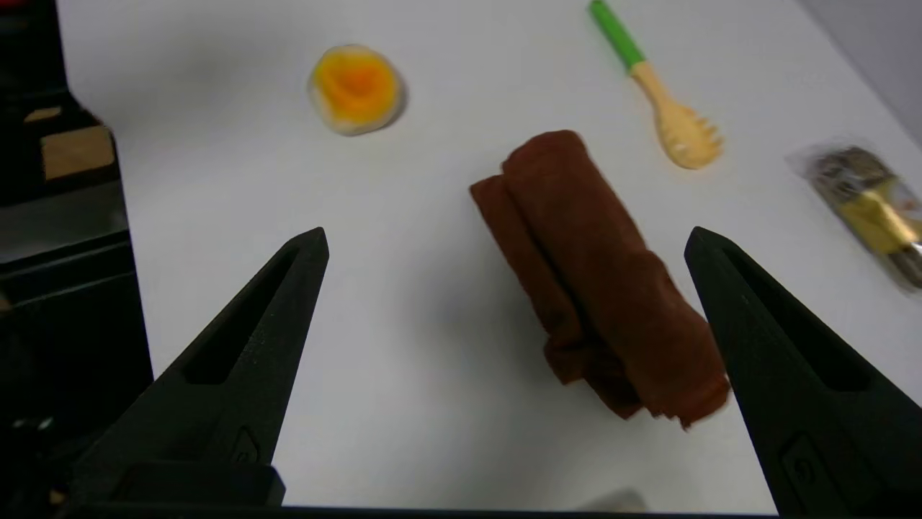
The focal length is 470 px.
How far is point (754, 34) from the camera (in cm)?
46.1
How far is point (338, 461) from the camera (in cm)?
26.3
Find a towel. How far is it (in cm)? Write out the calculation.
Location: (601, 278)
Opposite edges: (503, 162), (686, 429)
Apparent size = sqrt((686 - 503)^2 + (429 - 162)^2) = 324 px
True size ≈ 19.9 cm
Depth = focal length * true size / apparent size = 470 * 19.9 / 324 = 28.9 cm
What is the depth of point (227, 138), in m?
0.330
